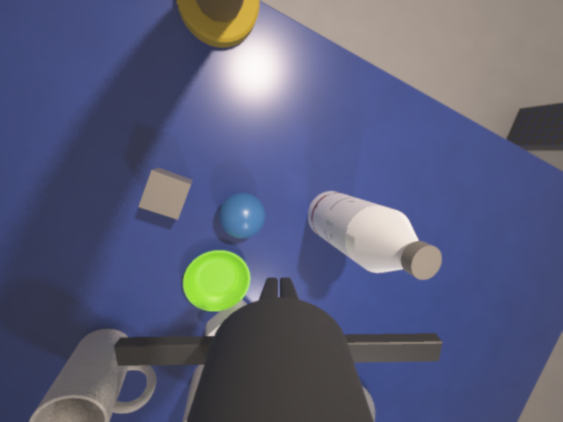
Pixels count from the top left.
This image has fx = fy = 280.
[INFO] sensor-to-mug at (91, 383) distance (m): 0.28
[INFO] lens-to-block at (165, 192) distance (m): 0.30
[INFO] the ball at (242, 215) depth value (m): 0.32
[INFO] sensor-to-point (29, 216) distance (m): 0.32
[INFO] range to point (391, 83) (m): 0.40
[INFO] real distance the mug at (91, 383) to the block at (165, 192) (m): 0.21
[INFO] the bowl at (216, 280)/the bottle at (372, 235) farther from lens: bowl
[INFO] farther object (point (200, 270) | point (344, 208)): point (200, 270)
